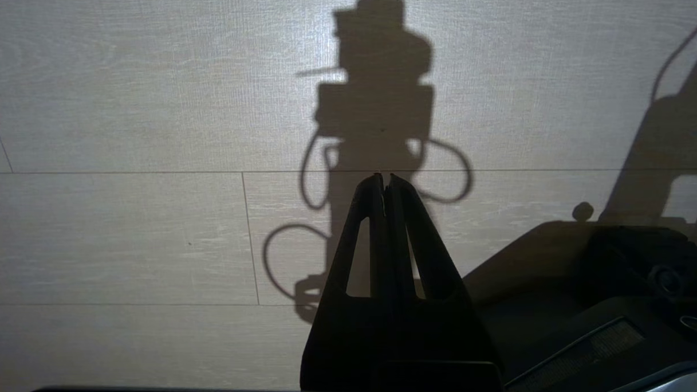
**What is the depth value of the surface at x=290, y=352? (Unit: millimeters) Number only.**
552

**Are the camera and the surface at x=235, y=371 separated by more than 300 mm? (yes/no)**
Yes.

**Looking at this photo, what's the depth of the surface at x=145, y=104? (Unit: millimeters) Number only.**
422

**Less than 200 mm from the camera: is that where the surface at x=62, y=42 is? (yes/no)**
No.

**Which one is closer to the lens, the surface at x=26, y=315 or the surface at x=237, y=106, in this image?**
surface at x=237, y=106

**Estimate the distance between the camera and the surface at x=646, y=87. (Unit: millimeters) Number only.**
409

